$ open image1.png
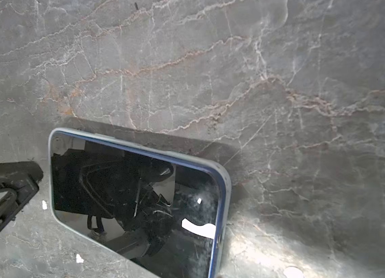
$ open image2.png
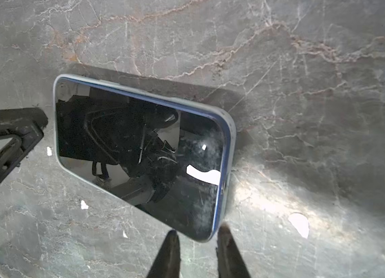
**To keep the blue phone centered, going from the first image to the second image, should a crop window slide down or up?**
up

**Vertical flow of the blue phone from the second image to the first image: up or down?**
down

